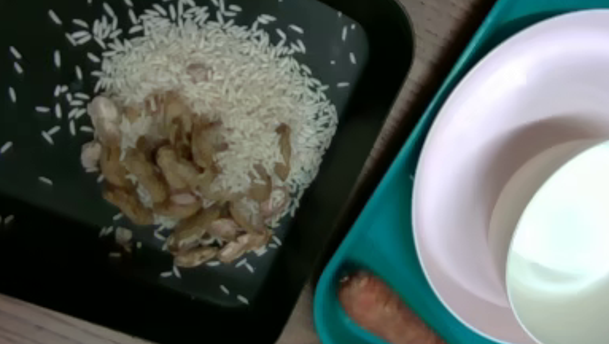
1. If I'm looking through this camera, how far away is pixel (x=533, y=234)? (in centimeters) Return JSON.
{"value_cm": 28.5}
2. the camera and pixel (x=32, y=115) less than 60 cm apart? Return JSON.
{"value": true}
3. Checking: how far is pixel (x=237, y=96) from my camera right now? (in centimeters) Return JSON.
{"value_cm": 24.7}
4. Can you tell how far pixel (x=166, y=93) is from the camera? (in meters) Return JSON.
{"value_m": 0.242}
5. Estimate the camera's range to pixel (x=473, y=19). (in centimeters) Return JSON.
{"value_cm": 26.3}
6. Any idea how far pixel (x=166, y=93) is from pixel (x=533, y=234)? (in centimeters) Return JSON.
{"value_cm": 21.0}
